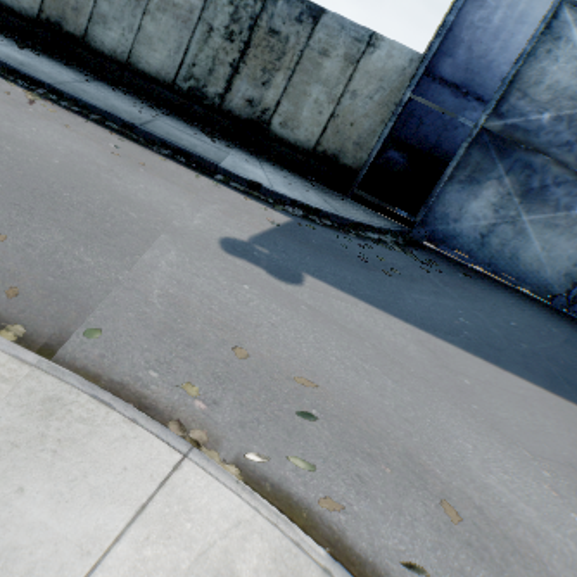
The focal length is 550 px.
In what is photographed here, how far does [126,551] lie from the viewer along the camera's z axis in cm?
262

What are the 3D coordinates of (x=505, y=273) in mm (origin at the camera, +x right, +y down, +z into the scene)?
(4974, -388, 14248)

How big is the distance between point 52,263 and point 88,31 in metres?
9.80

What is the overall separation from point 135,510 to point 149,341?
1930 millimetres

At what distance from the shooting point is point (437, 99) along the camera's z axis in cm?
1266

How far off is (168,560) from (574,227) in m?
13.3

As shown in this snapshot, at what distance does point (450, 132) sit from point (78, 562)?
12317 millimetres

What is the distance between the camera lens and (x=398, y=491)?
4.59m

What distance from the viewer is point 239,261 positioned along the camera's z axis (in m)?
7.18

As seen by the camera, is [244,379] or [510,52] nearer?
[244,379]

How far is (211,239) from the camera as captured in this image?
24.3 ft

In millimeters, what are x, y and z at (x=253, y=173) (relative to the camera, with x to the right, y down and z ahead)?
(-786, -2342, 11156)

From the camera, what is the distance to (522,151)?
1317 cm

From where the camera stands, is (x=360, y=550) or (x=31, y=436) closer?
(x=31, y=436)

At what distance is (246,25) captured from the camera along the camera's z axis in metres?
12.2

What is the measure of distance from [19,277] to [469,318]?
765cm

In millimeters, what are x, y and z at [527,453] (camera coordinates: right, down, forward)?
(2429, 1718, 6416)

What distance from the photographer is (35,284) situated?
4.44 m

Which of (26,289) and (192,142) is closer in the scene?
(26,289)

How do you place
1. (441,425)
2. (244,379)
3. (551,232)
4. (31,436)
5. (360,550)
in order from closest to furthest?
(31,436) → (360,550) → (244,379) → (441,425) → (551,232)

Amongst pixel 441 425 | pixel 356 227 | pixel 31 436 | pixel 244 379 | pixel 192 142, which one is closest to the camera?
pixel 31 436

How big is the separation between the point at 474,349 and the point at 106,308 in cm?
582

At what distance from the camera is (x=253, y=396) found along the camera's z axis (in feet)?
15.4
